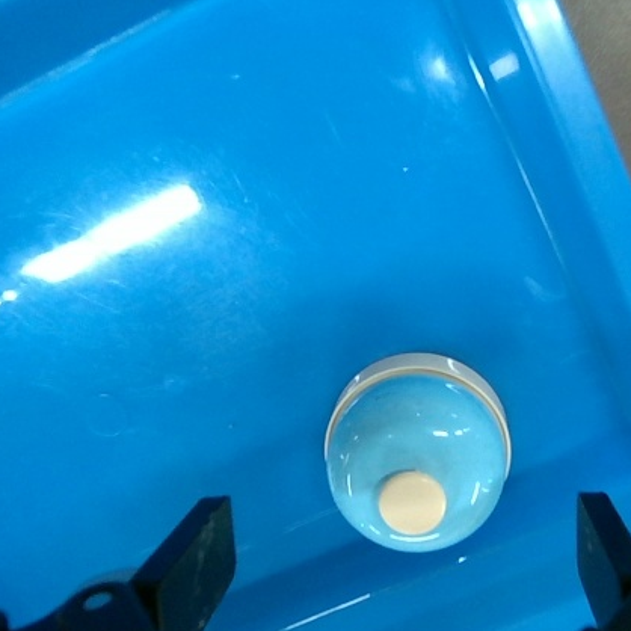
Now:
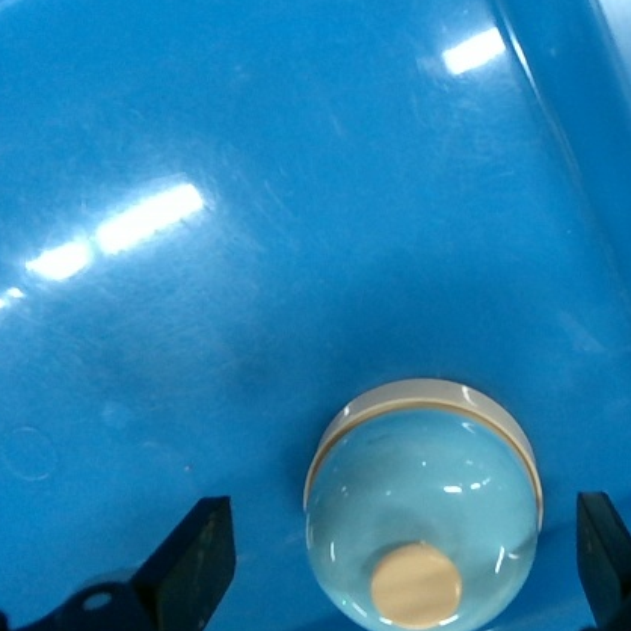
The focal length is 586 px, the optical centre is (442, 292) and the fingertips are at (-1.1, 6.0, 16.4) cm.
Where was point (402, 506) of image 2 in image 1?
[402, 445]
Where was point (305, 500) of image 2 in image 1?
[326, 448]
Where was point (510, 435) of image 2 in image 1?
[485, 395]
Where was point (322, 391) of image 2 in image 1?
[339, 363]
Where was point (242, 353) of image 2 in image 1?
[275, 334]
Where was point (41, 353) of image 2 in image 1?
[116, 335]
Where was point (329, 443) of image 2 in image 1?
[344, 403]
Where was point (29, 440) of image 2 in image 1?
[107, 404]
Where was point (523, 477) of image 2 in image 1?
[494, 427]
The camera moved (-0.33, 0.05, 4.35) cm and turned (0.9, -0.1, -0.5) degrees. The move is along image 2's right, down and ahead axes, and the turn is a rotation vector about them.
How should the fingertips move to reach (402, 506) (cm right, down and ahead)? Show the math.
In image 1: (402, 445)
Lens distortion: small
Corrected for the turn = (402, 445) rotated by (-0.9, 0.1, 0.5) degrees = (401, 455)
Parallax in y = 455 - 506 = -51 px
Pixels from centre = 455 - 292 = 163 px
Depth = (focal length × move down - pixels from centre × move ahead) / parallax = (586 × 0.05 - 163 × 4.35) / (-51) = (29.3 - 709.05) / (-51) = -679.75 / (-51) = 13.3 cm
Right of the camera = (x - centre x) × depth / focal length = (402 - 442) × 13.3 / 586 = -0.9 cm
Down from the camera = (y - centre y) × depth / focal length = (506 - 292) × 13.3 / 586 = 4.9 cm
Offset = (right, down, depth) - fingertips = (-0.9, 4.9, 13.3) - (-1.1, 6.0, 16.4) = (0.2, -1.1, -3.1) cm
Is that point where the fingertips would close? maybe
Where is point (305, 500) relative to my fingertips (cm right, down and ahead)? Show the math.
In image 1: (326, 448)
Lens distortion: small
Corrected for the turn = (326, 448) rotated by (-0.9, 0.1, 0.5) degrees = (325, 457)
Parallax in y = 457 - 500 = -43 px
Pixels from centre = 457 - 292 = 165 px
Depth = (focal length × move down - pixels from centre × move ahead) / parallax = (586 × 0.05 - 165 × 4.35) / (-43) = (29.3 - 717.75) / (-43) = -688.45 / (-43) = 16.0 cm
Right of the camera = (x - centre x) × depth / focal length = (305 - 442) × 16.0 / 586 = -3.7 cm
Down from the camera = (y - centre y) × depth / focal length = (500 - 292) × 16.0 / 586 = 5.7 cm
Offset = (right, down, depth) - fingertips = (-3.7, 5.7, 16.0) - (-1.1, 6.0, 16.4) = (-2.6, -0.3, -0.4) cm
Is that point where the fingertips would close? maybe
